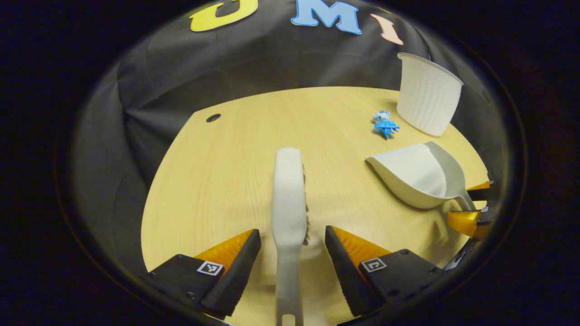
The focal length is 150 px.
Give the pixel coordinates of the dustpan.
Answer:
(419, 174)

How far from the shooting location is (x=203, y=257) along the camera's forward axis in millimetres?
70

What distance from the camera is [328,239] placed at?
0.124 meters

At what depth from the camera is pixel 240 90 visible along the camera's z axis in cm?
46.1

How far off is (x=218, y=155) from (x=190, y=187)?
0.312 feet

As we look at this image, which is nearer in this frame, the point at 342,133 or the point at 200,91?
the point at 342,133

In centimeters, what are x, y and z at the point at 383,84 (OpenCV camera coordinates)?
(46.6, -45.0, 49.5)

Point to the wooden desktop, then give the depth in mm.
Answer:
(218, 180), 231 mm

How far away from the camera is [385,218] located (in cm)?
16.1

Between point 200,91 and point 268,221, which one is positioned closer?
point 268,221

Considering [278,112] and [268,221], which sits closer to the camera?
[268,221]

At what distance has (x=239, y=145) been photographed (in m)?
0.286

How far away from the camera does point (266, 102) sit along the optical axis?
422 millimetres

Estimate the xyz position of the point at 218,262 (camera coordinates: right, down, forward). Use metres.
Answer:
(-0.050, 0.078, 0.069)

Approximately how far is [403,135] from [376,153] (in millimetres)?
142

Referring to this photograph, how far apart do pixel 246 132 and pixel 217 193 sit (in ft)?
0.562

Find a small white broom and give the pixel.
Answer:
(288,203)

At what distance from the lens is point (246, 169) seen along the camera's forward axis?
24.4 centimetres

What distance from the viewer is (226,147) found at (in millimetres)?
286

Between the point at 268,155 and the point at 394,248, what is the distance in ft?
0.904
